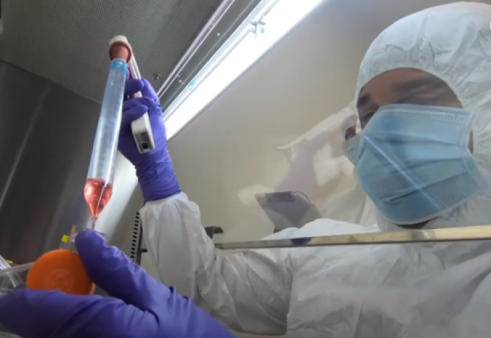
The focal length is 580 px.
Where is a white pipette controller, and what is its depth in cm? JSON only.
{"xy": [142, 121], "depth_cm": 80.9}
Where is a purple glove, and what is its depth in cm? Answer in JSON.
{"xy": [155, 159], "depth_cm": 90.2}
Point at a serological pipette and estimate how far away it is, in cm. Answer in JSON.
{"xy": [107, 132], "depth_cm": 72.7}
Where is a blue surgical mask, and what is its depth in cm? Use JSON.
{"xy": [418, 162], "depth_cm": 70.3}
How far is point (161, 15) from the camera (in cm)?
84.3
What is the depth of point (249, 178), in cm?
108.0
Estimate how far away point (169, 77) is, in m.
0.98
